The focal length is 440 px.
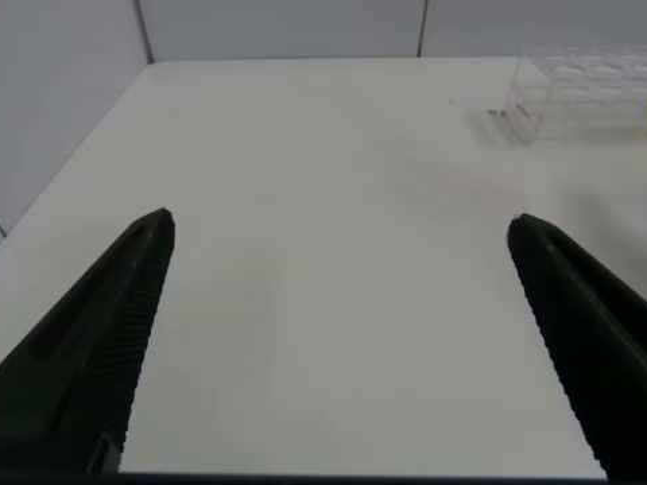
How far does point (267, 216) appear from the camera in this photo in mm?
370

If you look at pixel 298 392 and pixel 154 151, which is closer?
pixel 298 392

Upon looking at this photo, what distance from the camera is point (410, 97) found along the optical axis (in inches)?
20.77

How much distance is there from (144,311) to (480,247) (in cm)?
29.7

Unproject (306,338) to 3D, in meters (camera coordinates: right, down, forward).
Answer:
(-0.011, 0.062, 0.282)

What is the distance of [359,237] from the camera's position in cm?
35.0

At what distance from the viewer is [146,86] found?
0.56m

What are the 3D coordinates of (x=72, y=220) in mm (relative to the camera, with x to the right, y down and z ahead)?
(-219, -19, 366)

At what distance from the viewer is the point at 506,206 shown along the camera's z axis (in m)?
0.38

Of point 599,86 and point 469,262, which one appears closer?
point 469,262

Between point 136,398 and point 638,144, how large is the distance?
503mm

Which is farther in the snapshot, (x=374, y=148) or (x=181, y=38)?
(x=181, y=38)

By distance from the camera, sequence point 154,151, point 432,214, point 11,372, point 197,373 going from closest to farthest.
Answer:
point 11,372 < point 197,373 < point 432,214 < point 154,151

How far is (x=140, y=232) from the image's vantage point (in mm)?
101

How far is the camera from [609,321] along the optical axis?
8.1 cm

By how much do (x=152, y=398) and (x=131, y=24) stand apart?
0.52m

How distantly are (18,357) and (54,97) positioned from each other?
432mm

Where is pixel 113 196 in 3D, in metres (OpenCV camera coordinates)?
(-0.193, -0.043, 0.390)

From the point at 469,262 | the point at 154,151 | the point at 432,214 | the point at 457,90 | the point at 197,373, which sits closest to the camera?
the point at 197,373

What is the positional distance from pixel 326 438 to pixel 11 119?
1.176 ft

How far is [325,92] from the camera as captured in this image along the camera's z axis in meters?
0.54

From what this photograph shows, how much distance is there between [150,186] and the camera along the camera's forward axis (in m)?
0.40

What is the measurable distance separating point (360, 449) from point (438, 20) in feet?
1.90
